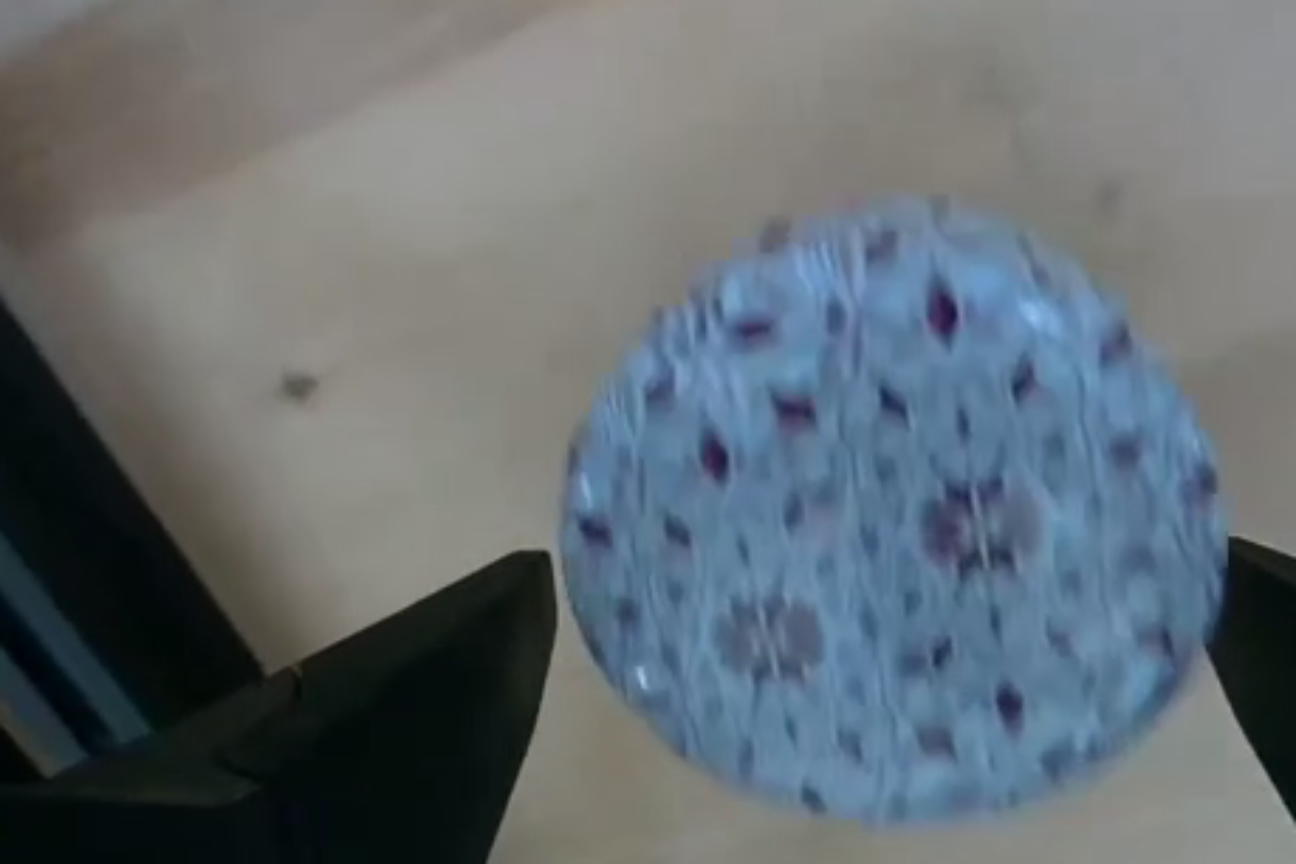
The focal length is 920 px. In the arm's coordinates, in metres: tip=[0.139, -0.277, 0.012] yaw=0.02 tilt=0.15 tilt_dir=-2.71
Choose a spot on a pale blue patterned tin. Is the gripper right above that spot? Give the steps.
Pale blue patterned tin: at (893, 509)
Spot straight below the gripper: (868, 576)
Gap right in the image ≈ 0.003 m
Gap up in the image ≈ 0.018 m
Image right, in the arm's axes = (cos(yaw), sin(yaw)) = (cos(0.02), sin(0.02)) = (1.000, 0.020)
Image up, in the arm's axes = (-sin(yaw), cos(yaw)) = (-0.020, 1.000)
Move = gap right × image right + gap up × image up = 0.003 × (1.000, 0.020) + 0.018 × (-0.020, 1.000) = (0.003, 0.018) m
Goal = tip + move = (0.139, -0.277) + (0.003, 0.018) = (0.142, -0.259) m
Distance to move = √(0.003² + 0.018²) = 0.018 m
Lined up (within 0.02 m)? 0.018 < 0.02, so yes
